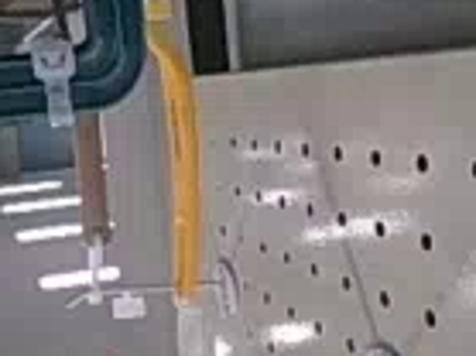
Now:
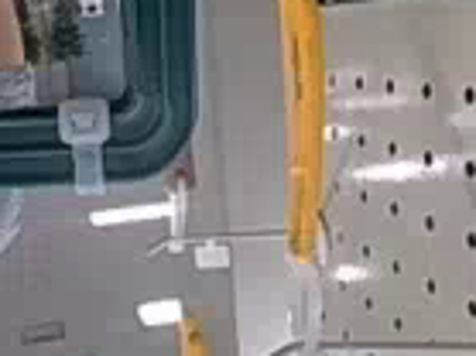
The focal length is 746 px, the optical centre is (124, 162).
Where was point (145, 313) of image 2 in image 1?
out of view
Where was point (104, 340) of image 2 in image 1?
out of view
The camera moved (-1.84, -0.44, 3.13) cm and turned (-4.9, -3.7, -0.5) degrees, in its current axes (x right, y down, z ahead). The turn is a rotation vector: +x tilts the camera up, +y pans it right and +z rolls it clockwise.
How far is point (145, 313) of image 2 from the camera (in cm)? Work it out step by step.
In image 1: out of view, so can't triangulate
Estimated depth ≈ 345.9 cm
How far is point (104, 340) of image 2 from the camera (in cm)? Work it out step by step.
In image 1: out of view, so can't triangulate
Estimated depth ≈ 339.6 cm
